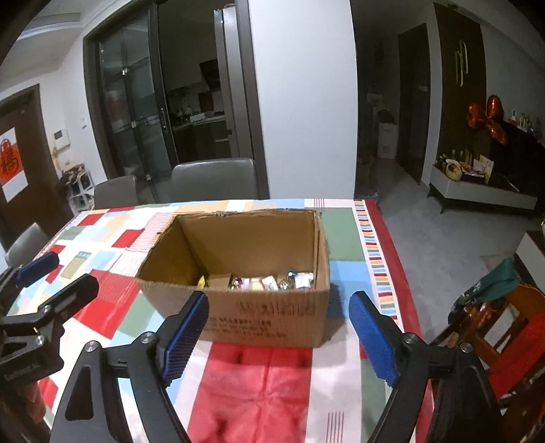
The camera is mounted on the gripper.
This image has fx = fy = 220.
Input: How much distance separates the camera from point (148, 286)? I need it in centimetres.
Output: 22.1 centimetres
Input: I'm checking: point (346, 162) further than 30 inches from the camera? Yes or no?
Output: yes
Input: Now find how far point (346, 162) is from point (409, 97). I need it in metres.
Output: 2.138 metres
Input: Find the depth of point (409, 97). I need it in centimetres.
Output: 220.5 centimetres
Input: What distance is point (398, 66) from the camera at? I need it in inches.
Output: 87.4 inches
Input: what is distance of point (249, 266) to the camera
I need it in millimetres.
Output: 386 millimetres
